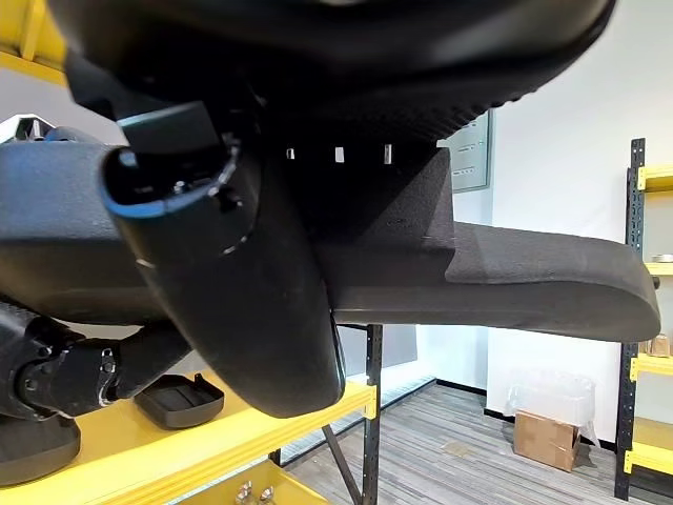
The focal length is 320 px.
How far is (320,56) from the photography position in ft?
0.153

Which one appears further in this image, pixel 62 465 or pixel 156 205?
pixel 62 465

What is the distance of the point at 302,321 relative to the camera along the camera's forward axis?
0.075 m

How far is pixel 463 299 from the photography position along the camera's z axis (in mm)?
96

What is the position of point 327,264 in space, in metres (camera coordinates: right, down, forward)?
(-0.002, 0.001, 0.082)

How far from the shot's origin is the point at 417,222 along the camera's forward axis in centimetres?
8.2

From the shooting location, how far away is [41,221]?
88mm

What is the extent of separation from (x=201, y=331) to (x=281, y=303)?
0.77 inches

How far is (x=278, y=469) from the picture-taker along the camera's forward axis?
113.0 cm

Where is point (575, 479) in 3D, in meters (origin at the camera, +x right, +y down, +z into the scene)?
(1.114, 1.021, 1.449)

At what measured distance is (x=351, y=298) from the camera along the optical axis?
93 mm

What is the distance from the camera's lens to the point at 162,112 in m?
0.050

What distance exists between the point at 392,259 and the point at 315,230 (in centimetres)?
2.1

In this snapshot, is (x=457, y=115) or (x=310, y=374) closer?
(x=457, y=115)

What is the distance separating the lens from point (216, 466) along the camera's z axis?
495 mm

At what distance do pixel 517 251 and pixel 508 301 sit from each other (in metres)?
0.016

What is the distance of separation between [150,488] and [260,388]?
507mm

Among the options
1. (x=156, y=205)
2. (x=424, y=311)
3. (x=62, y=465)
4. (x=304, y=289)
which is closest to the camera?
(x=156, y=205)

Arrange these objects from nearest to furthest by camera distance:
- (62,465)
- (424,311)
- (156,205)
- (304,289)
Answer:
(156,205) → (304,289) → (424,311) → (62,465)

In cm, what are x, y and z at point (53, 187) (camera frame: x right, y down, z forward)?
(-8.0, -2.0, 9.0)

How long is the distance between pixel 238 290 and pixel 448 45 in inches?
2.13

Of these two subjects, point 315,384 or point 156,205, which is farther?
point 315,384

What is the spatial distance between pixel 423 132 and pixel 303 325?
2.10 inches
